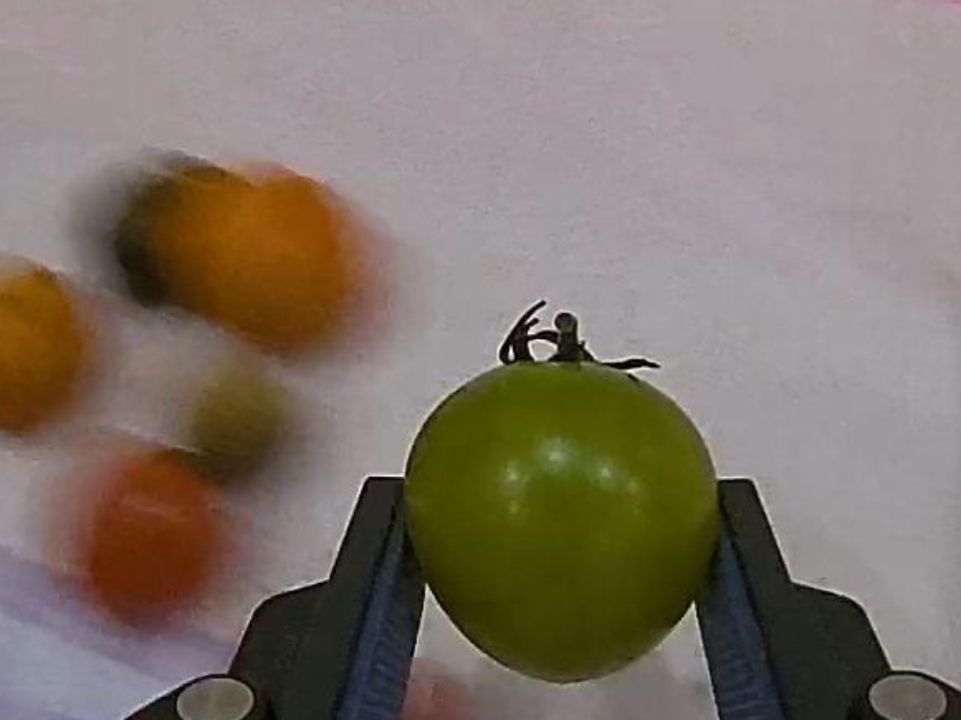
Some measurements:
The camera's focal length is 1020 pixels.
(1) To move the view from the green tomato-like fruit at (558, 484) over to the small red tomato at (152, 528), should the frame pan left or right?
[A] left
[B] right
Solution: A
(2) Moving a pointer rightward across the image, is the green tomato-like fruit at (558, 484) reached after the small red tomato at (152, 528)?
[A] yes
[B] no
Solution: A
(3) Towing the green tomato-like fruit at (558, 484) and the small red tomato at (152, 528) away from the lens together, is the small red tomato at (152, 528) the trailing one?
[A] no
[B] yes
Solution: A
